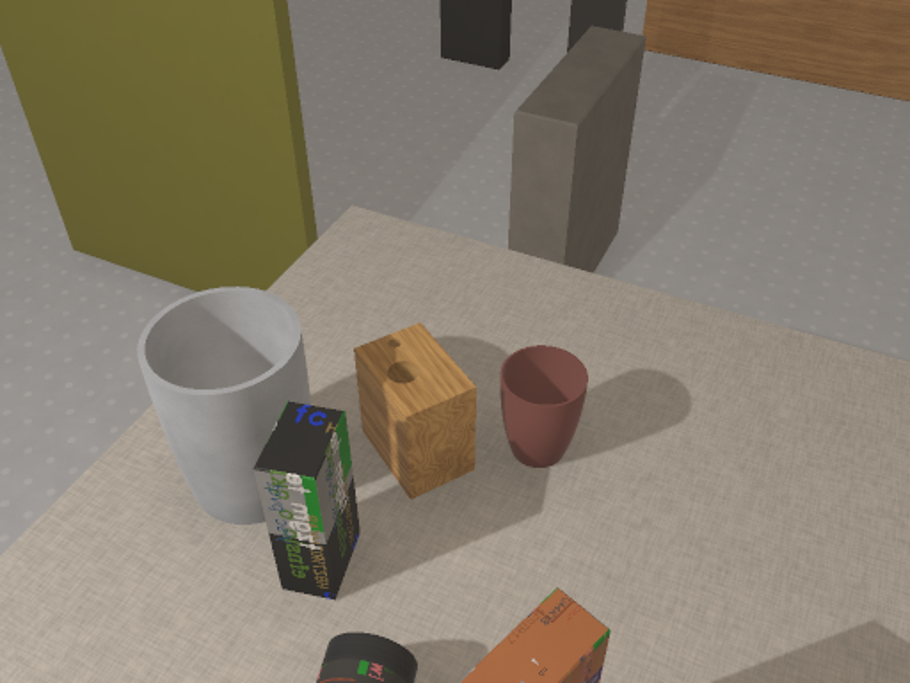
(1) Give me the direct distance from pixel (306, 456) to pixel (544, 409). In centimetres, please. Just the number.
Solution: 15.9
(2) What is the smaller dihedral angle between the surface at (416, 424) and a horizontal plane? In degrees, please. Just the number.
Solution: 90
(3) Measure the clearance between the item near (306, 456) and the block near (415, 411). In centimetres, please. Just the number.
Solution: 4.0
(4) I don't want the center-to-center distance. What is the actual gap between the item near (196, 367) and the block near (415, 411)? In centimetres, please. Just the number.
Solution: 3.5
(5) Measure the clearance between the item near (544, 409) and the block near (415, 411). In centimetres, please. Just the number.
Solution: 2.0
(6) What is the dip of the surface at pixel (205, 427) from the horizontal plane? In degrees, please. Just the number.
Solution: 89
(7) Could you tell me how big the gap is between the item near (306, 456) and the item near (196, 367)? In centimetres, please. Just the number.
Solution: 1.1
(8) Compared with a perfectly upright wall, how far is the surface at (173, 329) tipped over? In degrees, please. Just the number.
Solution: 0
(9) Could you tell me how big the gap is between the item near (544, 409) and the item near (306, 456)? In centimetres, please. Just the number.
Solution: 10.8
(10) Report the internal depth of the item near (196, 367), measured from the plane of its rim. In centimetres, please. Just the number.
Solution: 12.0
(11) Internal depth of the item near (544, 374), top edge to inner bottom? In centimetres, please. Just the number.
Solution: 6.6
